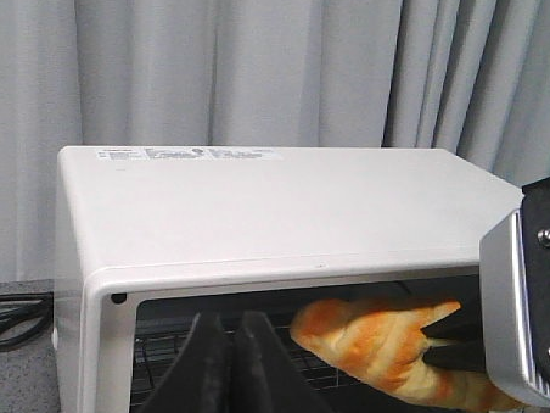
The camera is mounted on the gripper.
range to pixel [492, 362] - 226 millimetres
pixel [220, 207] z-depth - 378 millimetres
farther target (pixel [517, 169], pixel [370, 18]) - pixel [517, 169]
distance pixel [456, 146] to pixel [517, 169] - 145 millimetres
